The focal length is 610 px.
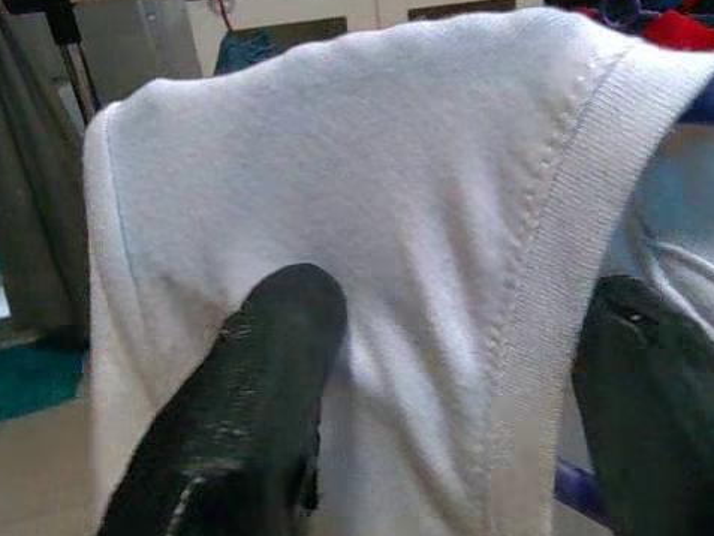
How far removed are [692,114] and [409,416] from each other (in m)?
0.065

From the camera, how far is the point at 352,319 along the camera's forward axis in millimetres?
102

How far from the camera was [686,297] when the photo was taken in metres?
0.091

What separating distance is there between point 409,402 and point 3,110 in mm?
1432

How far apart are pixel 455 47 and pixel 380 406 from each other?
5.9 centimetres

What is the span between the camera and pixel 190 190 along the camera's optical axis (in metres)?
0.119

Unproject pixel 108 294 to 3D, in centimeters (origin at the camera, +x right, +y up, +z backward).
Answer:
(-4.8, -0.5, -12.3)

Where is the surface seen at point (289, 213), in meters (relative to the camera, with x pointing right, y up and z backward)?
(-0.012, 0.010, -0.110)

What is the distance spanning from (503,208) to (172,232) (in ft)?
0.212

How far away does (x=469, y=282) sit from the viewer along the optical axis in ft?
0.301

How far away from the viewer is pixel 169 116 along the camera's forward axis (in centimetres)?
12.2

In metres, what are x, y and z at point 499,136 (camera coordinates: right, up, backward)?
(0.021, 0.020, -0.089)

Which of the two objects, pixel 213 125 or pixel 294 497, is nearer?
pixel 294 497

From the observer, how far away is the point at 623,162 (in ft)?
0.259

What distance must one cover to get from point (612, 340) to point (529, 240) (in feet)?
0.063

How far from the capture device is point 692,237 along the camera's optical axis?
0.296ft

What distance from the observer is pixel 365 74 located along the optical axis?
0.103 meters

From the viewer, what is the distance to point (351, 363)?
0.336ft

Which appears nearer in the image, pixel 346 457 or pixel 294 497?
pixel 294 497

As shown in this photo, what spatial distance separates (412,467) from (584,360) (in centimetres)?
3.3
